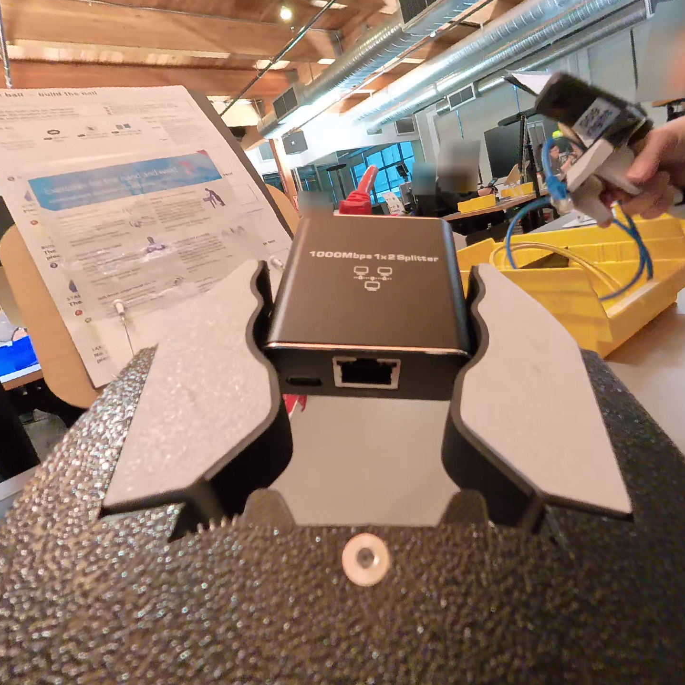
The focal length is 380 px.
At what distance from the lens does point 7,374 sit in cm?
149.6

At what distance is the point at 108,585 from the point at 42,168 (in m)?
0.577

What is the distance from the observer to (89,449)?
7.2 cm

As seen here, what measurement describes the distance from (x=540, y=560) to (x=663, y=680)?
0.014 meters

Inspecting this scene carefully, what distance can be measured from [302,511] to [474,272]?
0.257 metres

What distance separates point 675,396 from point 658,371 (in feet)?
0.148

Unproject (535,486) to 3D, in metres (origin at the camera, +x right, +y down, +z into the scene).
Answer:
(0.031, 0.022, 0.062)

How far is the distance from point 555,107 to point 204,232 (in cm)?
45.0

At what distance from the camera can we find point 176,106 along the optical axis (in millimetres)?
581

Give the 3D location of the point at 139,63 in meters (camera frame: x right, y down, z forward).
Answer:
(-2.565, -3.582, 4.666)

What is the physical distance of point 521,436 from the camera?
0.069m

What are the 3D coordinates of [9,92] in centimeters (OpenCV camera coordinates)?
(-43.3, -33.2, 49.8)

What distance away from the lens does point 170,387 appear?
0.082 metres

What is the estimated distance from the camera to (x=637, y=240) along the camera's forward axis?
379 mm

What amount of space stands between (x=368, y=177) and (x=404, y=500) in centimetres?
22.9

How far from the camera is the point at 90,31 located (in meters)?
3.393

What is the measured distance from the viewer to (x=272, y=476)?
8.1cm

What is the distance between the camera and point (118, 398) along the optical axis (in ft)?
0.266
